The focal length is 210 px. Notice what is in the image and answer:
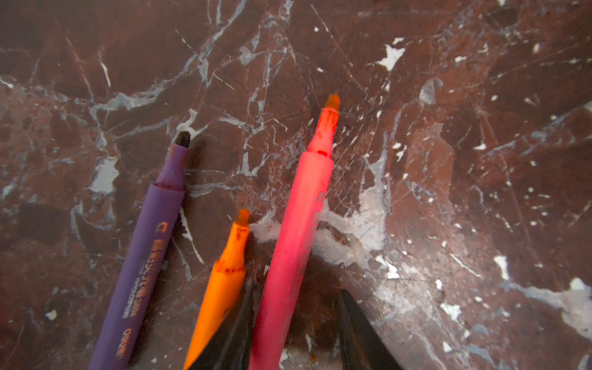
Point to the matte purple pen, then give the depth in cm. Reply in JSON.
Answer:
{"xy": [141, 252], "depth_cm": 9.5}

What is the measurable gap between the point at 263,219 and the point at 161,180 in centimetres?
5.0

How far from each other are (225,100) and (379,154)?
79 mm

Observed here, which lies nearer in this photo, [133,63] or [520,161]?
[520,161]

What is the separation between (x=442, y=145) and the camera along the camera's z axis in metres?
0.093

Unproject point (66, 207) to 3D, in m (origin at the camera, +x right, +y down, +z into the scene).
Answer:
(-0.126, 0.012, 0.115)

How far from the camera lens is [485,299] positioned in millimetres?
91

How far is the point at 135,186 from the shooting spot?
0.361ft

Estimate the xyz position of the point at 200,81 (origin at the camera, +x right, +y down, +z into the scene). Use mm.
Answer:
(-48, -49, 107)

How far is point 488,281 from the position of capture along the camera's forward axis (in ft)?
0.298

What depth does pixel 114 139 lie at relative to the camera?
0.367 feet

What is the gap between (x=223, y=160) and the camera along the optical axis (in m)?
0.105

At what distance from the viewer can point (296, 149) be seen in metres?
0.101

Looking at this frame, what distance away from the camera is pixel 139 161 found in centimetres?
11.0

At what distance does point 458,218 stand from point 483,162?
0.026m

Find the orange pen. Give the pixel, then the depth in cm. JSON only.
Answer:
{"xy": [221, 288], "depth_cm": 9.1}

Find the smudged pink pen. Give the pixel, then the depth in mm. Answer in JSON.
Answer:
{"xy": [297, 224], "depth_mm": 86}

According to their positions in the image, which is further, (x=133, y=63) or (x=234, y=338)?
(x=133, y=63)

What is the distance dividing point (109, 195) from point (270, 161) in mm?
90

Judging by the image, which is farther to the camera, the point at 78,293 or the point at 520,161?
the point at 78,293
